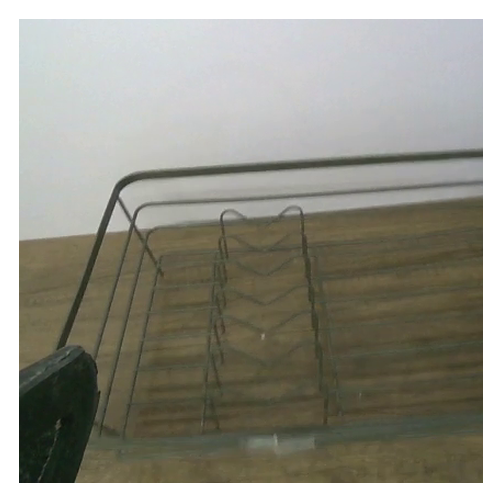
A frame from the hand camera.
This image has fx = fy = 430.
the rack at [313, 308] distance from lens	17 inches
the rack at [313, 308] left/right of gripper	right
